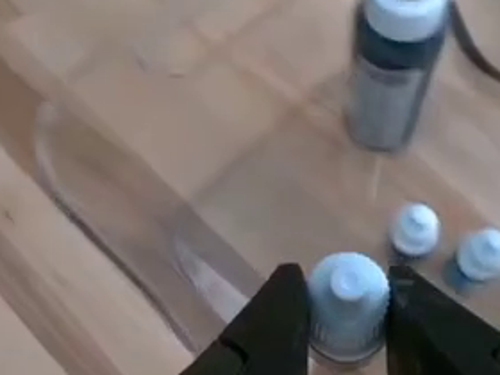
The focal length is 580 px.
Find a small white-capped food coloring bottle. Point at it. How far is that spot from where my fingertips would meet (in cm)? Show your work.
Where the fingertips would meet: pixel (349, 286), depth: about 10.9 cm
Small white-capped food coloring bottle: pixel (349, 300), depth: about 9.1 cm
Forward = object depth - fingertip depth = 9.1 - 10.9 = -1.8 cm
Right of the fingertips: about -0.2 cm
Down from the fingertips: about -0.1 cm
Total distance = sqrt(forward^2 + right^2 + down^2) = sqrt((-1.8)^2 + (-0.2)^2 + (-0.1)^2) = 1.8 cm
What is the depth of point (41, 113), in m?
0.290
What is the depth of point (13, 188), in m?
0.276
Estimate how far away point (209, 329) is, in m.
0.251
